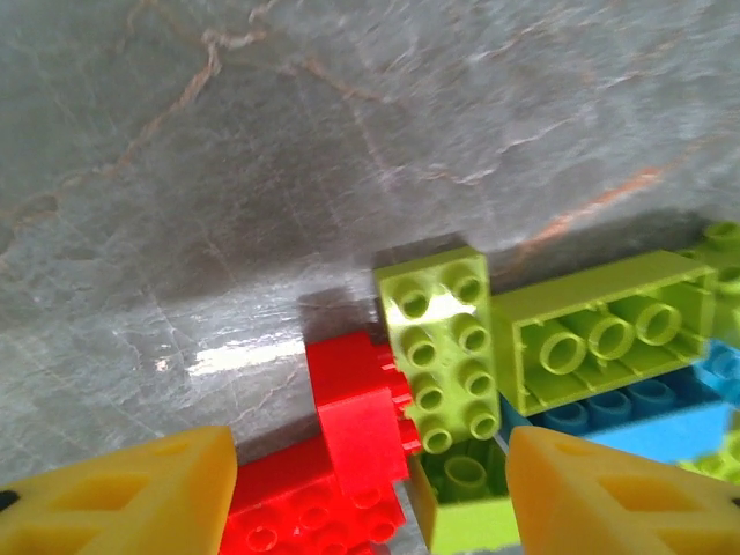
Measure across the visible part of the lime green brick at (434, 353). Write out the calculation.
Actual span: about 2.9 cm
Edge pixels: (395, 362), (491, 341)
Apparent span = sqrt((491 - 395)^2 + (362 - 341)^2) = 98 px
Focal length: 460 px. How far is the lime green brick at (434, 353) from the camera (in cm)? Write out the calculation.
Depth = focal length * actual span / apparent span = 460 * 2.9 / 98 = 13.6 cm
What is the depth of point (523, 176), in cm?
13.4
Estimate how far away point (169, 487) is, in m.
0.066
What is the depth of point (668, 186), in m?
0.146
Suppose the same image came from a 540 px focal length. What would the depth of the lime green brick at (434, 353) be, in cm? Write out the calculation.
Depth = focal length * actual span / apparent span = 540 * 2.9 / 98 = 16.0 cm
